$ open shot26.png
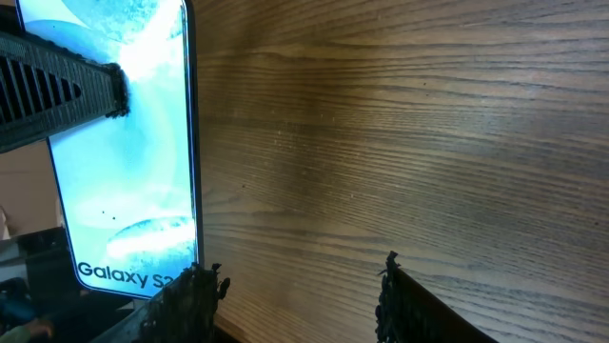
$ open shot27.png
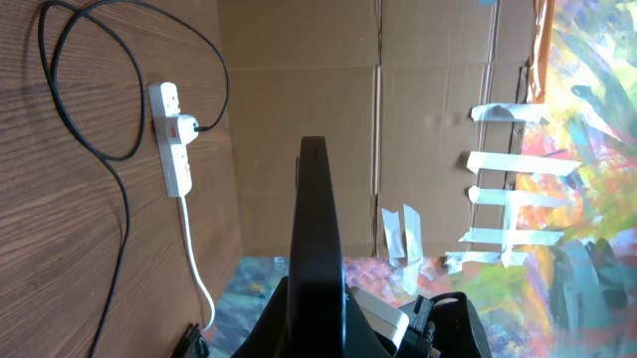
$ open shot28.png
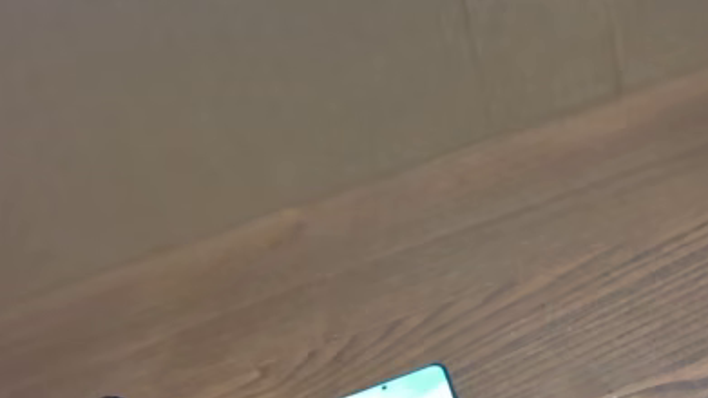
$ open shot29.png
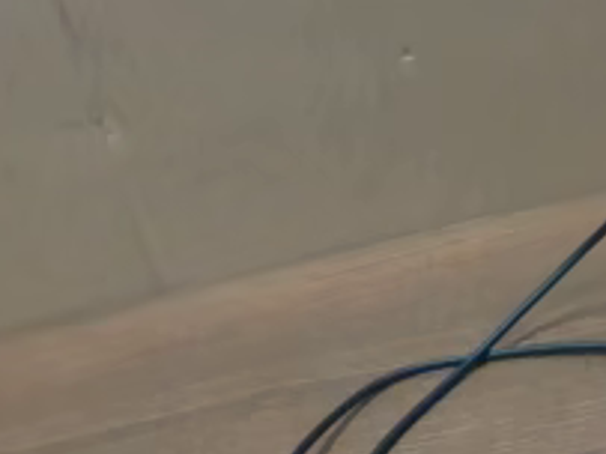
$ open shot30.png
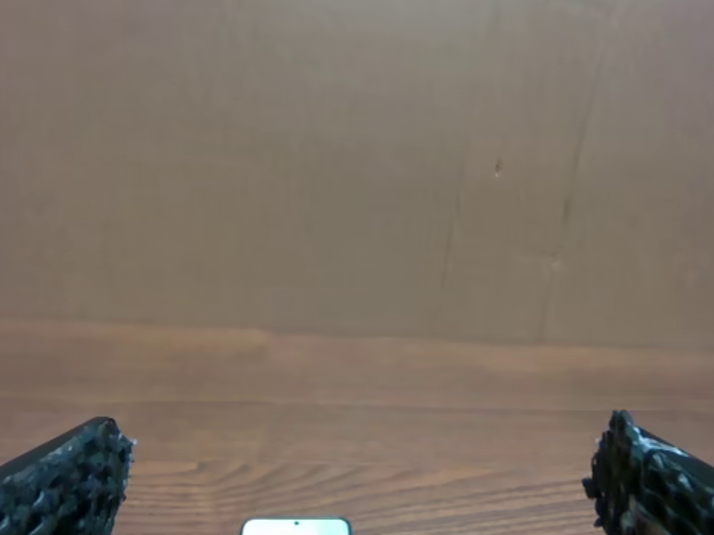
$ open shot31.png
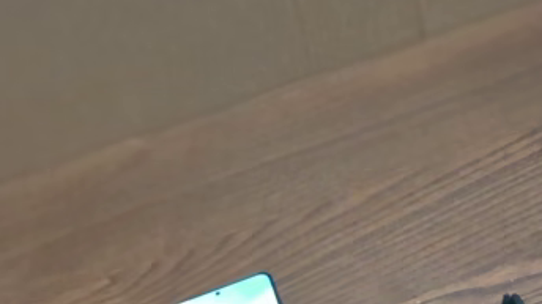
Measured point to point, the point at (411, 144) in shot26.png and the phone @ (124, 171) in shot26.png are 7.6 inches apart.
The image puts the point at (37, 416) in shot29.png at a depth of 21.7 inches.
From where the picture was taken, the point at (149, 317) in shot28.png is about 21.1 inches away.
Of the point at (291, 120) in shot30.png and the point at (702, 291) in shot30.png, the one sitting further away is the point at (702, 291) in shot30.png.
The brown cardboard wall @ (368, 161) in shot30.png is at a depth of 23.7 inches.
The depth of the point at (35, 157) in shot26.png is 28.0 inches.
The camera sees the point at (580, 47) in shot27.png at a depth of 34.4 inches.
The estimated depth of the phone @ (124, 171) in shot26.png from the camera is 5.8 inches.
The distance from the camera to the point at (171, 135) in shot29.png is 24.5 inches.
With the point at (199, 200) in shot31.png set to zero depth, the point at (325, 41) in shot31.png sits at 6.4 inches.
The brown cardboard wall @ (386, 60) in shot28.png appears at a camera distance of 23.3 inches.
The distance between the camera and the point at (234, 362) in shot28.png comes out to 16.9 inches.
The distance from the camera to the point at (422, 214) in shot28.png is 20.9 inches.
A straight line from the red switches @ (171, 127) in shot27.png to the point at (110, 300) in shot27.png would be 11.0 inches long.
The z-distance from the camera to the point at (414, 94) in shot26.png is 9.1 inches.
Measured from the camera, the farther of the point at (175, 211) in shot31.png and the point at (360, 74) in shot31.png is the point at (360, 74) in shot31.png.
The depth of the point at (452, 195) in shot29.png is 24.7 inches.
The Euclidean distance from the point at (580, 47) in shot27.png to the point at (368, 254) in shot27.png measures 33.3 inches.
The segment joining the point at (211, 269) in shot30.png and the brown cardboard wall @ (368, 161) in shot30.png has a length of 9.3 inches.
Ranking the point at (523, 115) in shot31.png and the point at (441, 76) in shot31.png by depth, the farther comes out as the point at (441, 76) in shot31.png.
